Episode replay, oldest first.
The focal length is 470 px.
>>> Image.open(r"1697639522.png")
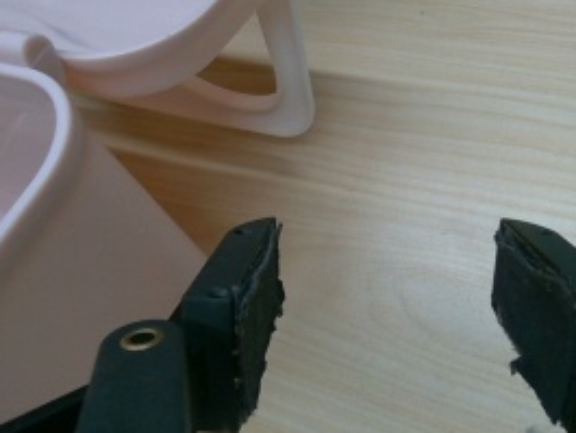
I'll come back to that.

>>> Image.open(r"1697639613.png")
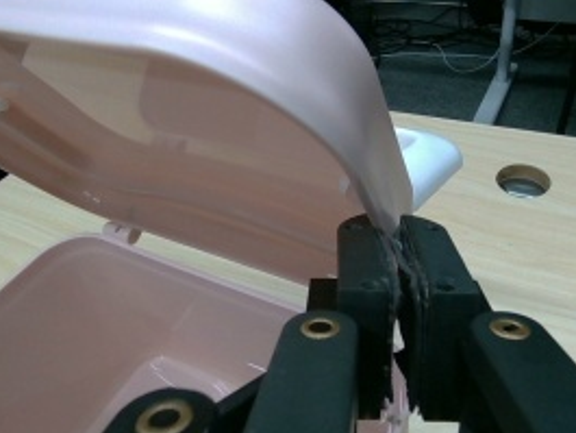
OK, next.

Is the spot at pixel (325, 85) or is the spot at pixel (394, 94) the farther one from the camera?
the spot at pixel (394, 94)
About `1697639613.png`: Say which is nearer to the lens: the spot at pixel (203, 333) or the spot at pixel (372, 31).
the spot at pixel (203, 333)
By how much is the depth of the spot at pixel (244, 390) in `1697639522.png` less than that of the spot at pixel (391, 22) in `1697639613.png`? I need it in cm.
213.9 centimeters
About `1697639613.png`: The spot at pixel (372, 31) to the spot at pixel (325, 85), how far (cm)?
228.9 centimeters
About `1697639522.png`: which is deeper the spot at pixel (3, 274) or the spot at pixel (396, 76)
the spot at pixel (396, 76)
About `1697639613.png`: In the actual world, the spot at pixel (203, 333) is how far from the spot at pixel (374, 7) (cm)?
228.3 centimeters
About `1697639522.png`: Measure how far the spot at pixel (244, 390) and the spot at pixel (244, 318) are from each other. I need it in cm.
1.2 centimeters
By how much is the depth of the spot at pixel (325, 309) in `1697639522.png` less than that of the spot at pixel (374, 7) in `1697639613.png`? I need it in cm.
204.7 centimeters
